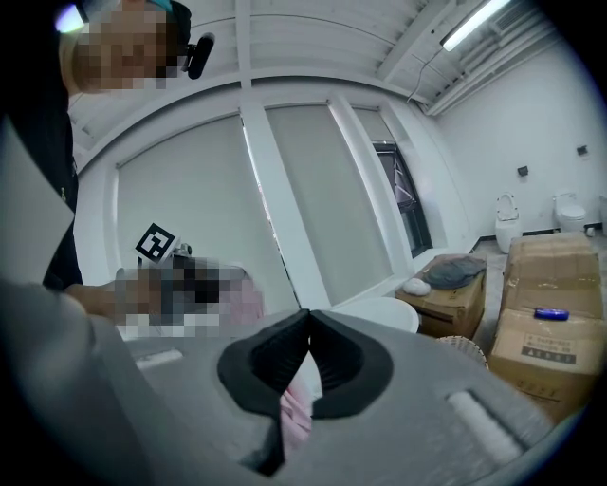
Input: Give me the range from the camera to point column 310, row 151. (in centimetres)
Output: Point column 310, row 151 sits about 129.8 centimetres away.
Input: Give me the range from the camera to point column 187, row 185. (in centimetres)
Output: Point column 187, row 185 sits about 103.8 centimetres away.
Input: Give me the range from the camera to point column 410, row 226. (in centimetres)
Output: Point column 410, row 226 sits about 174.6 centimetres away.
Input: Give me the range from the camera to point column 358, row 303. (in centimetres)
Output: Point column 358, row 303 sits about 100.7 centimetres away.
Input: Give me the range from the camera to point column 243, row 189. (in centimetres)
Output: Point column 243, row 189 sits about 115.1 centimetres away.
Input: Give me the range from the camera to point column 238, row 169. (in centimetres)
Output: Point column 238, row 169 sits about 115.4 centimetres away.
